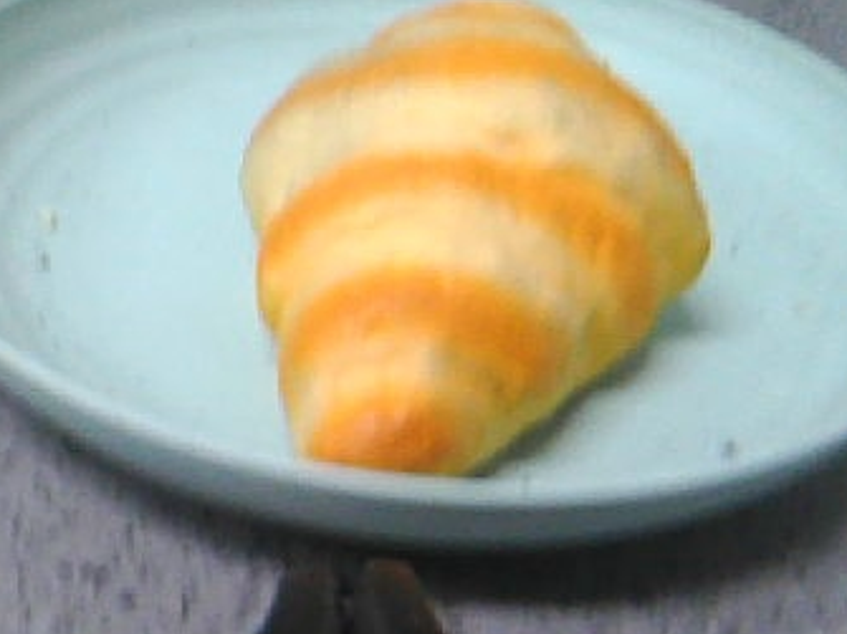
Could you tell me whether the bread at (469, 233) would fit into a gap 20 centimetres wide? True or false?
true

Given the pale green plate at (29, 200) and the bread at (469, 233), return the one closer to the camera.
the bread

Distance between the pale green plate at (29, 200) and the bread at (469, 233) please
about 10.5 centimetres

